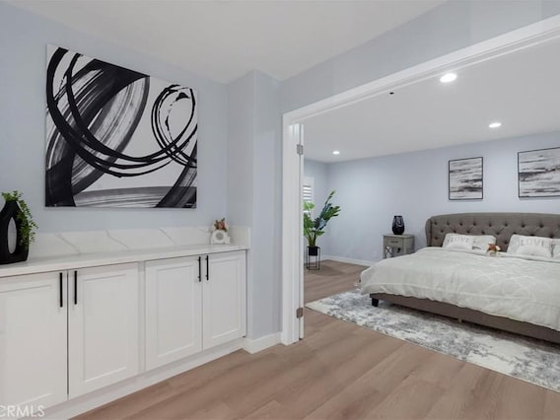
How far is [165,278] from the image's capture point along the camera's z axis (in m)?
2.04

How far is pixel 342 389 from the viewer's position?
1.96 m

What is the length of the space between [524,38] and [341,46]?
1133 millimetres

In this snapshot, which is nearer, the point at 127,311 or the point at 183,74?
the point at 127,311

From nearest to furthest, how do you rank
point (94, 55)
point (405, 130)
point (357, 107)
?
point (94, 55)
point (357, 107)
point (405, 130)

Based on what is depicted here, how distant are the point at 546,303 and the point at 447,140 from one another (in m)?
3.22

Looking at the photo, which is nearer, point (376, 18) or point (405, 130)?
point (376, 18)

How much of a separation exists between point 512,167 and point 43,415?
626 centimetres

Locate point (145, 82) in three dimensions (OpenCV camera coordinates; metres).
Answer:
(-1.09, -1.03, 2.28)

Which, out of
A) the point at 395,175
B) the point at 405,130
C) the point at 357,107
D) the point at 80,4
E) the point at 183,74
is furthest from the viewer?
the point at 395,175

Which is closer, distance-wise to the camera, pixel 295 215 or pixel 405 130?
pixel 295 215

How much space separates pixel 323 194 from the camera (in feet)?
23.4

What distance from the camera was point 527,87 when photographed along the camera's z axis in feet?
9.40

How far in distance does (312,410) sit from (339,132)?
148 inches

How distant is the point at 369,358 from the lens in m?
2.40

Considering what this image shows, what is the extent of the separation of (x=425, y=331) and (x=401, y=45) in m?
2.63

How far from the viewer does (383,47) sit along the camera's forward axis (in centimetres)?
202

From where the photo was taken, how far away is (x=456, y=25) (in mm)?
1670

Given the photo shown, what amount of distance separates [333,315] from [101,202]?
2675 millimetres

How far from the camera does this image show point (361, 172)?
6.62 m

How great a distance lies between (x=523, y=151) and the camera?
4.59 meters

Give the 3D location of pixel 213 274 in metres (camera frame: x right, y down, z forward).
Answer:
(-0.54, 0.52, 2.31)

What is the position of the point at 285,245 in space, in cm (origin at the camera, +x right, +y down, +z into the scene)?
(5, 33, 269)
